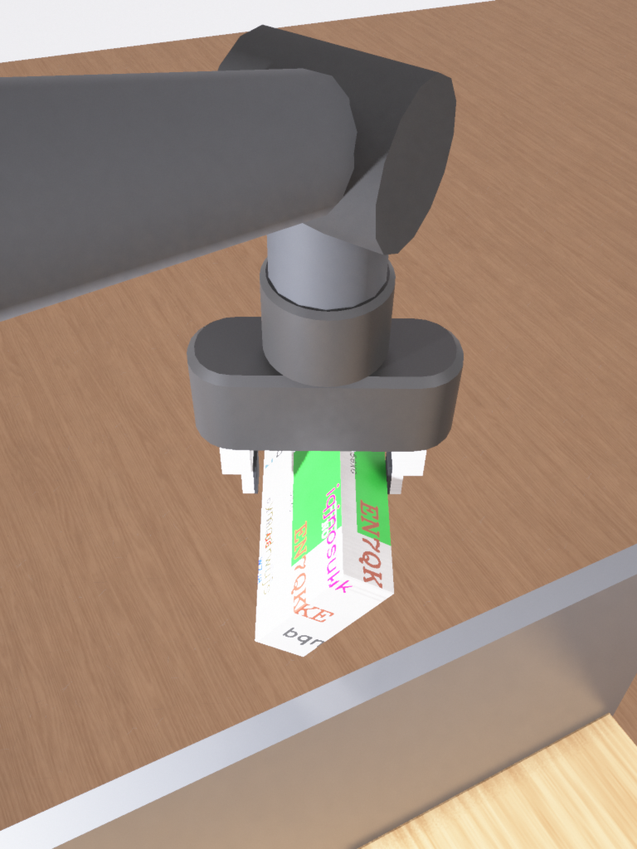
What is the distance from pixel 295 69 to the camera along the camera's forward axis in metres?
0.347

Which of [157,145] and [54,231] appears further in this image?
[157,145]

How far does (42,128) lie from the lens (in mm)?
208

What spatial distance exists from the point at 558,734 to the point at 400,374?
43.2cm

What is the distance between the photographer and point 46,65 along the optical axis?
4.028 m

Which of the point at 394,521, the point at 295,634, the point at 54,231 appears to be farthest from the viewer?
the point at 394,521

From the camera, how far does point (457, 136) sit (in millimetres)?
3754

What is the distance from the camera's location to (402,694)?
1.763 feet

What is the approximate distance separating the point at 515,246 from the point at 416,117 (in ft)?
9.522

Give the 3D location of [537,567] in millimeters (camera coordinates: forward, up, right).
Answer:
(2086, -333, 509)

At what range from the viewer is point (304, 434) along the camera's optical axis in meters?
0.486

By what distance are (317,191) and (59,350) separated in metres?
2.358

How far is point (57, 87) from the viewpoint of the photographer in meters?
0.225

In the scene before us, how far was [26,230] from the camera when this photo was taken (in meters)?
0.201

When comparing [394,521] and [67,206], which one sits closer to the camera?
[67,206]

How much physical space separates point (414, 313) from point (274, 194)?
2536 mm

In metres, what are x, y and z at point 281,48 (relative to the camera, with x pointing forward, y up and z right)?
(0.360, 0.151, -0.015)
